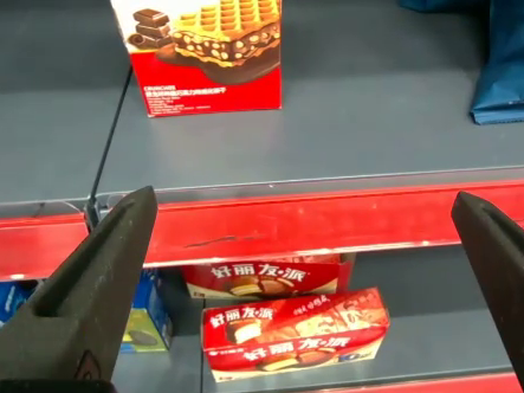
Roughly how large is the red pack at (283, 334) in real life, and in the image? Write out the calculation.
Real size ≈ 23.6 cm
Edges: (204, 346), (388, 320)
Apparent size = √((388 − 204)² + (346 − 320)²) = 186 px
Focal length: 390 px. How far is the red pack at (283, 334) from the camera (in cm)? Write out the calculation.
Distance = focal length × real size / apparent size = 390 × 23.6 / 186 = 49.5 cm
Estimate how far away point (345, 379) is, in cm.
54.7
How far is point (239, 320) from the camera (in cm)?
49.9
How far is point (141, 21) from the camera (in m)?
0.231
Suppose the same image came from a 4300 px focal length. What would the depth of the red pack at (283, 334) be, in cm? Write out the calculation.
Distance = focal length × real size / apparent size = 4300 × 23.6 / 186 = 545.6 cm
